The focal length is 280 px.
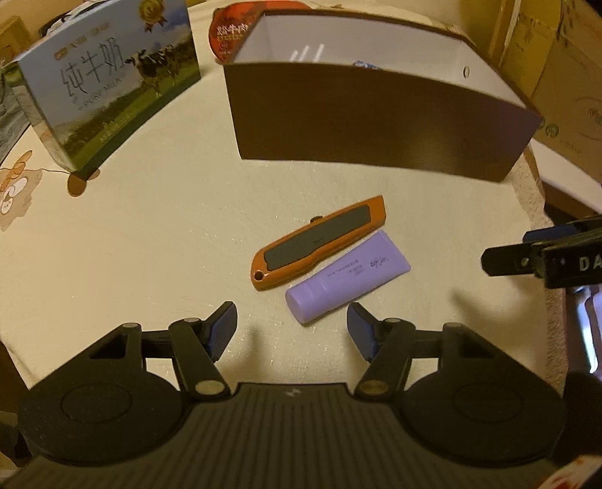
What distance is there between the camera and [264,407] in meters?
0.054

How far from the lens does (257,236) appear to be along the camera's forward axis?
254 mm

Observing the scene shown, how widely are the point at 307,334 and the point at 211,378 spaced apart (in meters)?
0.152

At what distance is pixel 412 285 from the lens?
0.227 metres

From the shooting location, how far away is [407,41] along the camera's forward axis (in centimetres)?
34.7

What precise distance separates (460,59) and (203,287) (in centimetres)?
51.5

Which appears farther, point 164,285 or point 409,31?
point 409,31

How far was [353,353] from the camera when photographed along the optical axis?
7.87 inches

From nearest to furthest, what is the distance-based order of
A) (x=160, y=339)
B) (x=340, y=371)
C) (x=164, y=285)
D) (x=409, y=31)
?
(x=160, y=339)
(x=340, y=371)
(x=164, y=285)
(x=409, y=31)

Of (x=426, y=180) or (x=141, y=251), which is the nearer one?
(x=141, y=251)

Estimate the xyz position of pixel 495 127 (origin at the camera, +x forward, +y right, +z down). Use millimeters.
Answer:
(222, 215, -118)

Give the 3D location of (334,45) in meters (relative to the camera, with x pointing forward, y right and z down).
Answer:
(0.374, 0.069, -0.315)

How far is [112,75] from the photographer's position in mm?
263

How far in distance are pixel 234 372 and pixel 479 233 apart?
273 mm

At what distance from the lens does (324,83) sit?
216mm

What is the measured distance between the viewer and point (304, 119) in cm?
25.2

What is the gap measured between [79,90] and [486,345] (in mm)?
415

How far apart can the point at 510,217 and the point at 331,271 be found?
0.809ft

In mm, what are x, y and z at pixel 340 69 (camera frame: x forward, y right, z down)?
(201, 40, -142)

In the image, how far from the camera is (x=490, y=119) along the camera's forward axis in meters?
0.215

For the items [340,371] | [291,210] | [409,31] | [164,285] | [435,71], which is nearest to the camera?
[340,371]

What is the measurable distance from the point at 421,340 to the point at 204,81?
0.491m

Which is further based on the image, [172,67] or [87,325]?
[172,67]
